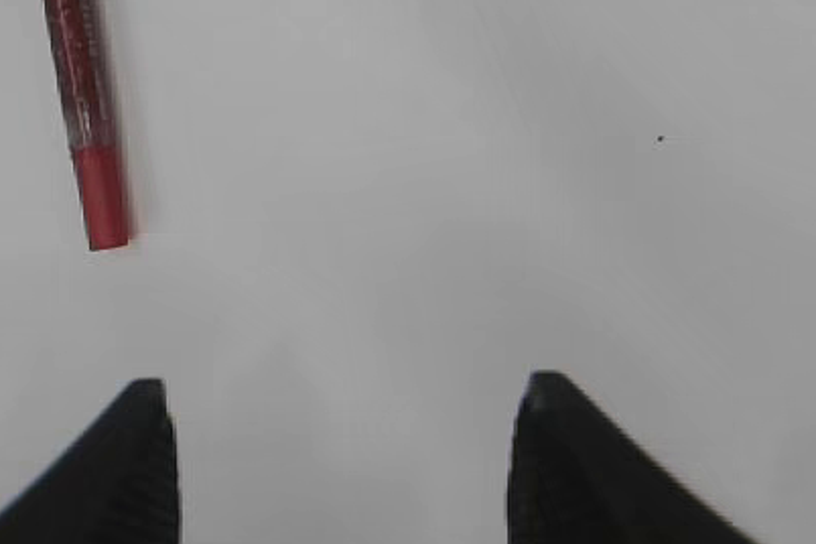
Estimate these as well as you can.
from the fingertips, is the red glue pen near (78,41) under 4 in away
Reply YES or NO. NO
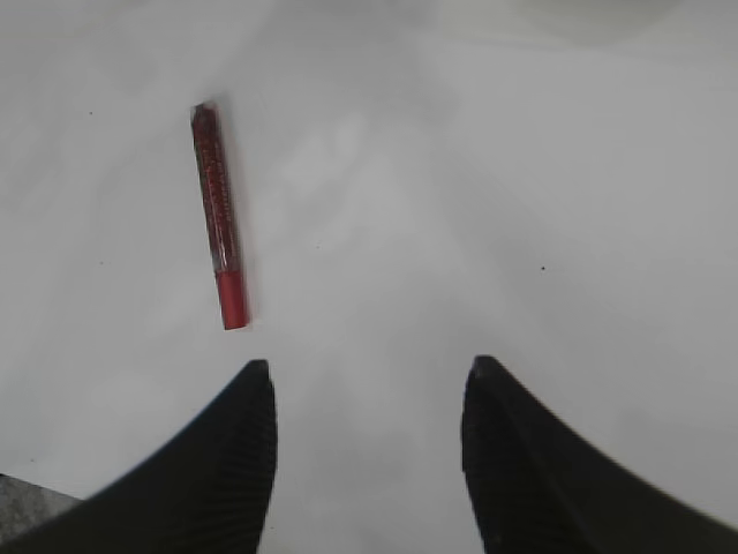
from the fingertips, is the red glue near (219,229) under 20 in away
Reply YES or NO. YES
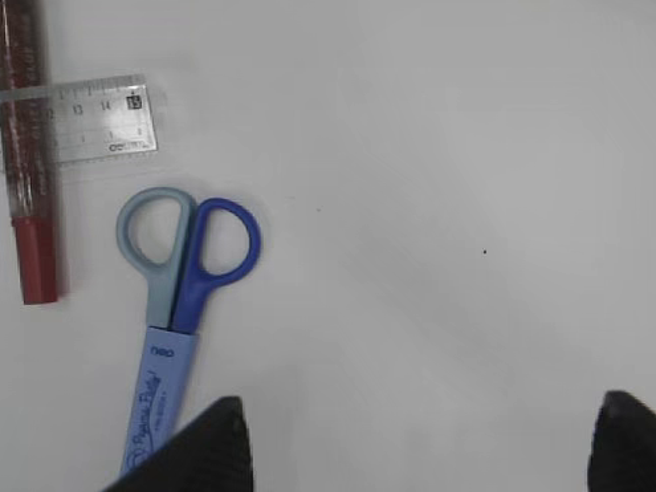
from the fingertips, is the blue scissors near (183,293) under 4 in away
Reply YES or NO. NO
